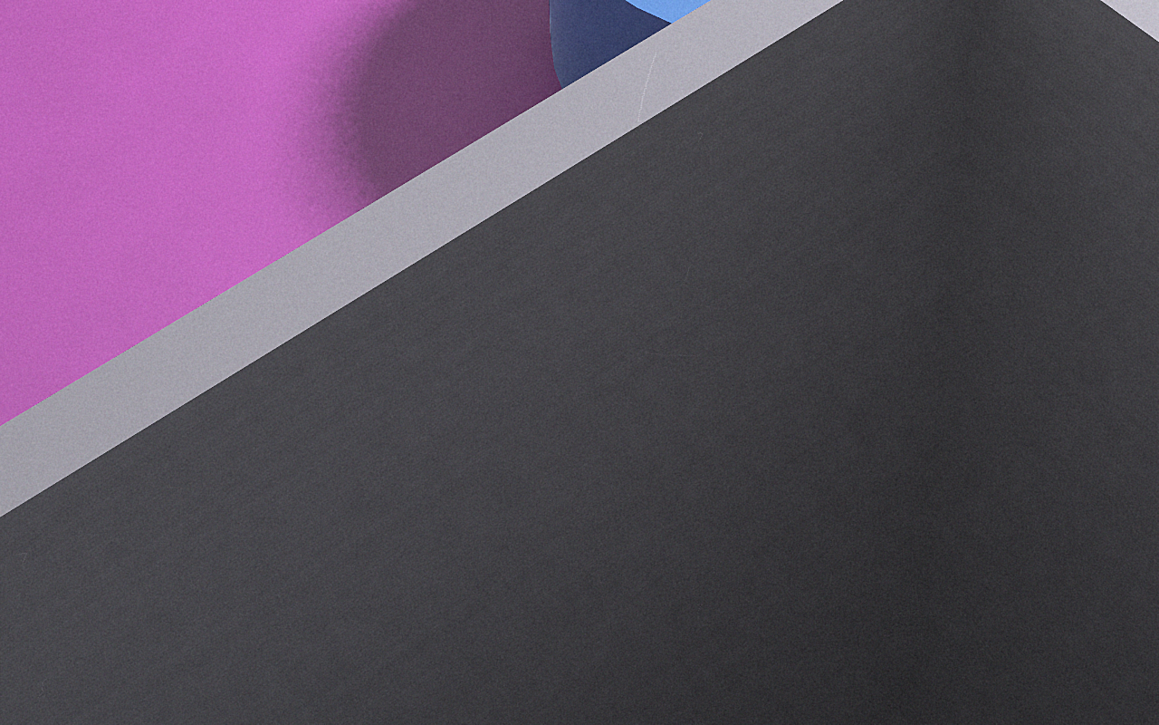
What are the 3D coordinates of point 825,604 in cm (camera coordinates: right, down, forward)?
(3.8, 3.7, 47.9)

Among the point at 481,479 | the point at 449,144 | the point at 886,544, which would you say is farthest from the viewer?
the point at 449,144

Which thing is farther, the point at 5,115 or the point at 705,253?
the point at 5,115

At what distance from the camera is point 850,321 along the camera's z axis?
1.410ft

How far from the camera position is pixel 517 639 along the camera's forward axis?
42.2 cm

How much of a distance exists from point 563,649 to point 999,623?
0.09 meters

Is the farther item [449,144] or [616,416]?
[449,144]

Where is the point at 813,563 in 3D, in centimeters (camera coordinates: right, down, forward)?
(3.5, 3.0, 46.8)

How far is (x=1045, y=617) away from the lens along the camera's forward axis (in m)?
0.47

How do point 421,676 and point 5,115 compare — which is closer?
point 421,676

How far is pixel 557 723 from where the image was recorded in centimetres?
44.4

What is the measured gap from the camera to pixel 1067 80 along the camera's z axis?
393mm

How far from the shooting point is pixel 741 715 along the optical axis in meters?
0.48

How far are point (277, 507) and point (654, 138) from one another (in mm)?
63

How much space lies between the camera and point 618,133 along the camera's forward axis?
36.6cm

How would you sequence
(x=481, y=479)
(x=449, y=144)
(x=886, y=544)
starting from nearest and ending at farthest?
(x=481, y=479) < (x=886, y=544) < (x=449, y=144)

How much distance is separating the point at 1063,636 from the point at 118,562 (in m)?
0.17

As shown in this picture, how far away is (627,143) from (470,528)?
5.9cm

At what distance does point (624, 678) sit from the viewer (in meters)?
0.45

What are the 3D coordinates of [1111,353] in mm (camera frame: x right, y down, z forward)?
(72, -1, 417)

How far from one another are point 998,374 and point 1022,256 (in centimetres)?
2.7

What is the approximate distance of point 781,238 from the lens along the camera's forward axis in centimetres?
40.4

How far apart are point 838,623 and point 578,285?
0.13 meters
